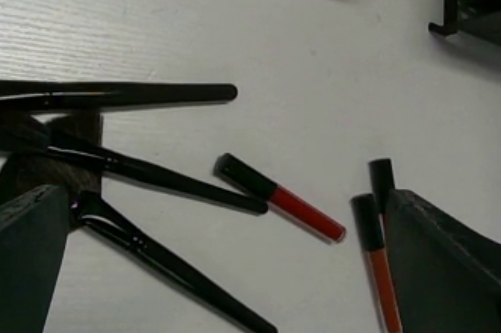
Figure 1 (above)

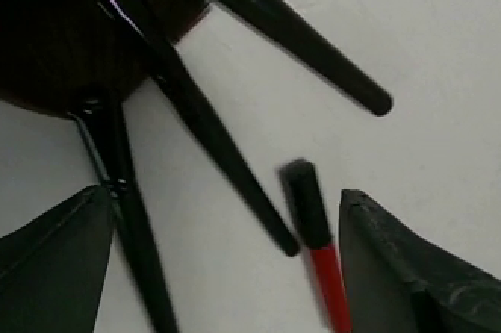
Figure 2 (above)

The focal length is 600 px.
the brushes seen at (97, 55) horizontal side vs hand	left
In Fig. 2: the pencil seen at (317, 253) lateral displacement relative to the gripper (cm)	3.6 right
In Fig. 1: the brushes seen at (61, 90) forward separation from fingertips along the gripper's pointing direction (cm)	12.4
